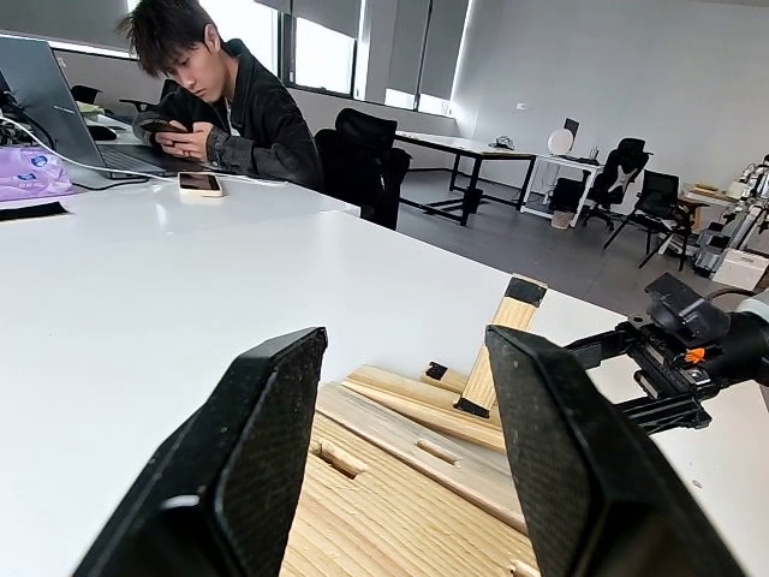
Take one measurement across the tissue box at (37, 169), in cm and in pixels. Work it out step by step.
Physical size ≈ 8.0 cm
Edges: (37, 147), (37, 197)
Size in the image = 197 − 147 = 50 px
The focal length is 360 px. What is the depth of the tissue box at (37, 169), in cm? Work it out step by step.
Depth = focal length × physical size ÷ size in the image = 360 × 8.0 ÷ 50 = 57.6 cm
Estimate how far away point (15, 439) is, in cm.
24.7
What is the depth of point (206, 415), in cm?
6.1
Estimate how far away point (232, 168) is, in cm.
96.4
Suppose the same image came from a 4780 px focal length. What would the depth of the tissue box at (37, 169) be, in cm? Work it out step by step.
Depth = focal length × physical size ÷ size in the image = 4780 × 8.0 ÷ 50 = 764.8 cm
